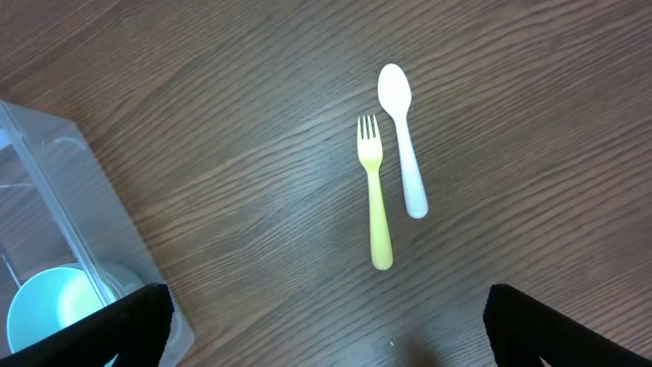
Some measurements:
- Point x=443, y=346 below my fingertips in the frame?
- Yes.
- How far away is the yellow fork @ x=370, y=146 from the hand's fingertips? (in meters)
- approx 0.267 m
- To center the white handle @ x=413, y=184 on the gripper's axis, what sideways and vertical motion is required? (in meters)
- To center the white handle @ x=413, y=184 on the tool axis, the gripper moves 0.091 m to the right and 0.072 m down.
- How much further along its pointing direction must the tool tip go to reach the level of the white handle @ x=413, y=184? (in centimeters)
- 23.9 cm or so.
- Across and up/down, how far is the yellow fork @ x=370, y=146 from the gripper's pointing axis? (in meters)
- In gripper coordinates, pointing the fingers straight at the yellow fork @ x=370, y=146 calls for a shift of 0.048 m to the right and 0.039 m down.
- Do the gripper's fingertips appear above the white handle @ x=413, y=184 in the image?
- No.
